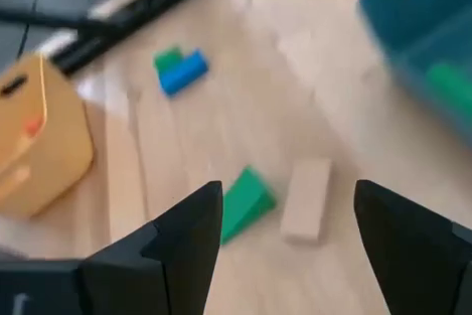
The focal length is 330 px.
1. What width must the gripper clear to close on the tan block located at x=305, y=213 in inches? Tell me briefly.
The tan block located at x=305, y=213 is roughly 1.2 in across.
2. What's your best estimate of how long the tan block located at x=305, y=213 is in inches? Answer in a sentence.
The true length of the tan block located at x=305, y=213, not its pixel size, is 2.5 in.
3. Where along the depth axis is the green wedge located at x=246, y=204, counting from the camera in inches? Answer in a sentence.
The camera is separated from the green wedge located at x=246, y=204 by 9.7 in.
